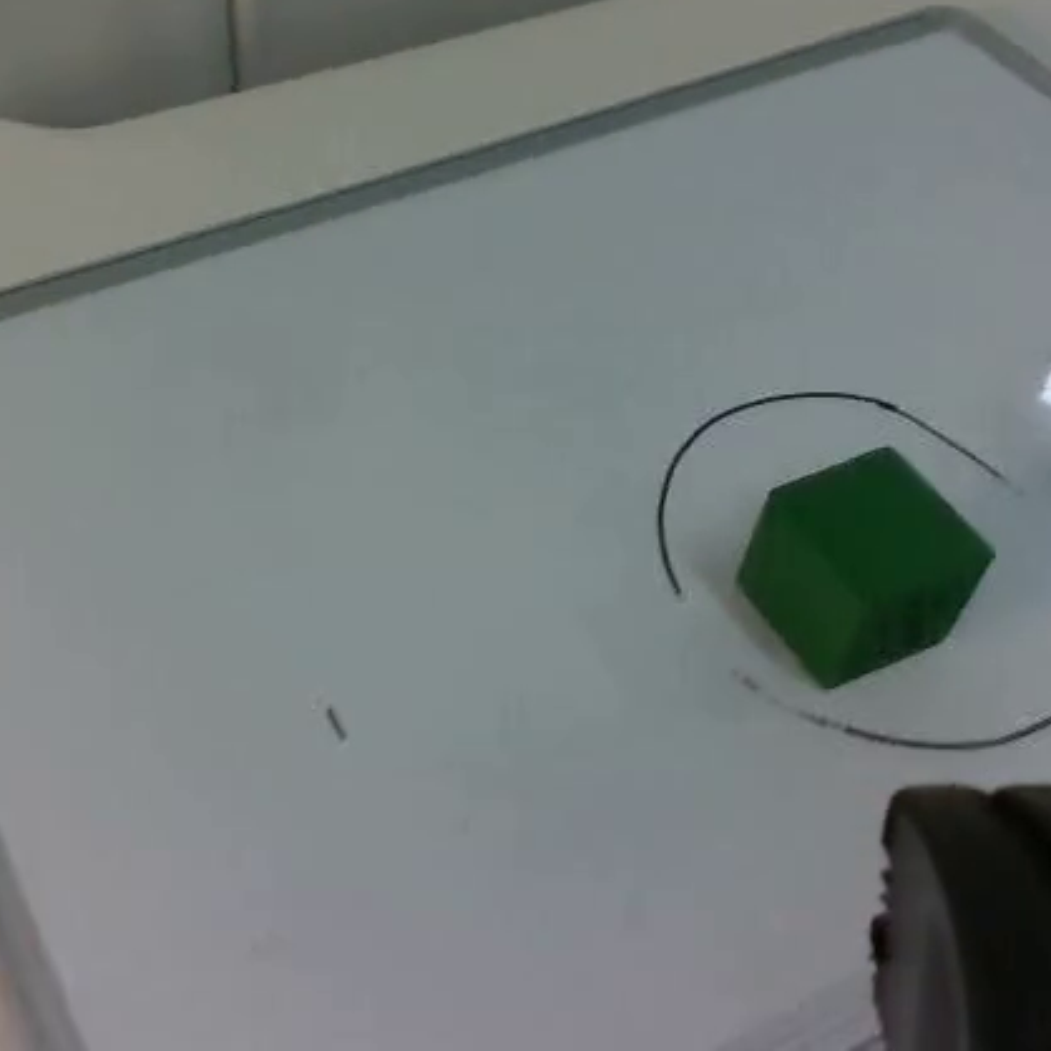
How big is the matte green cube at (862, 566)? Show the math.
True size ≈ 7.1 cm
Edge pixels: (792, 481), (929, 646)
Size in pixels = √((929 − 792)² + (646 − 481)²) = 214 px
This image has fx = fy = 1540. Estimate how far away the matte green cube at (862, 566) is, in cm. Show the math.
Distance = focal length × true size / size in pixels = 1540 × 7.1 / 214 = 51.1 cm
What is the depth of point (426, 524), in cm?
53.4
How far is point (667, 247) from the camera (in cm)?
63.9
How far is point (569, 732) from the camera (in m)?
0.48
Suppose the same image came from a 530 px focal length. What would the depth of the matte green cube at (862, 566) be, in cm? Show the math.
Distance = focal length × true size / size in pixels = 530 × 7.1 / 214 = 17.6 cm
